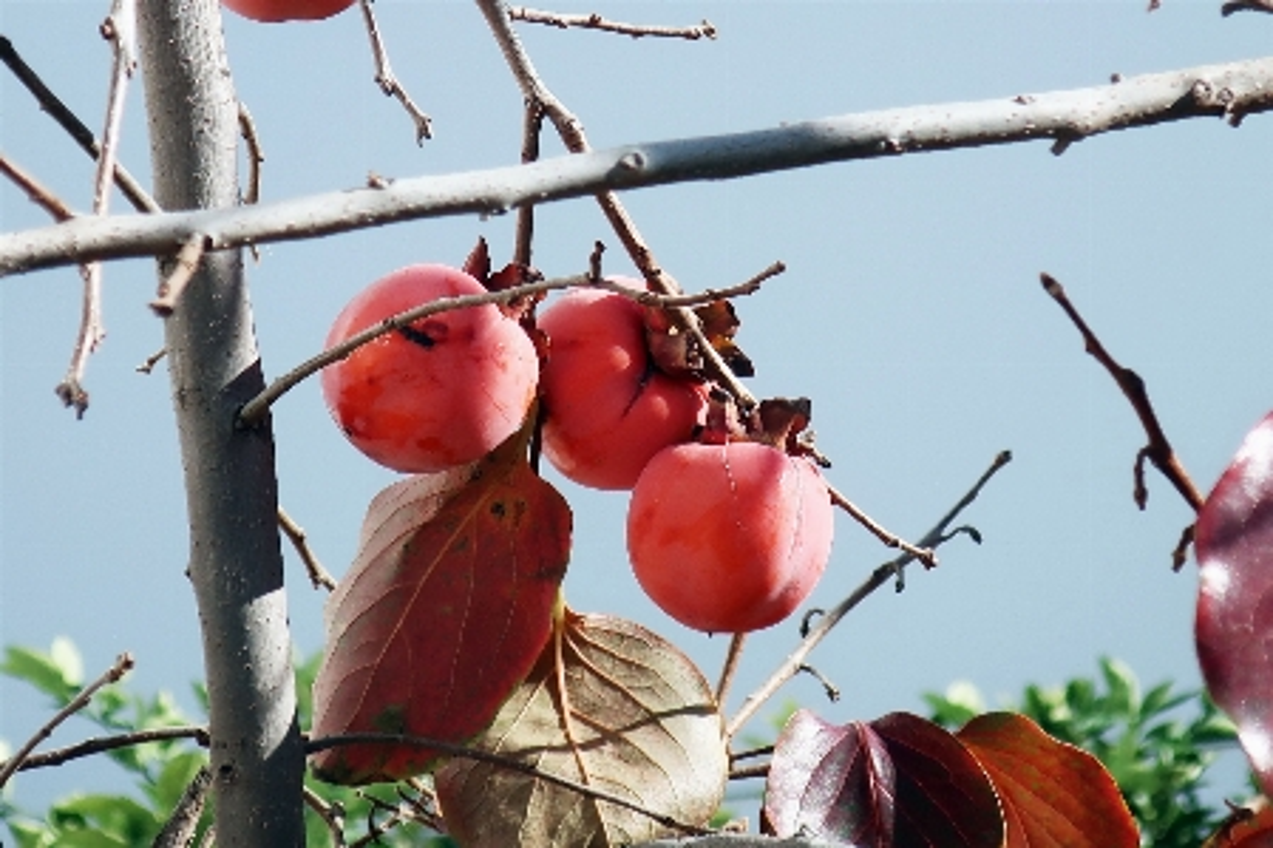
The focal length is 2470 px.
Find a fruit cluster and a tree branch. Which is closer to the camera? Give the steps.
Fruit cluster: pixel (596, 435), depth ≈ 82.2 cm
Tree branch: pixel (857, 599), depth ≈ 94.2 cm
Depths: 82.2 < 94.2
Closer to the camera: fruit cluster
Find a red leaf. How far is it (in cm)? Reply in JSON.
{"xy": [440, 611], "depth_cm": 81.0}
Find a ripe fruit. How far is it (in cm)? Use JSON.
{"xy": [429, 375], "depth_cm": 77.8}
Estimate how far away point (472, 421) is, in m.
0.78
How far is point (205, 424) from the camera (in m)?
0.76
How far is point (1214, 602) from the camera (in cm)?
63.8
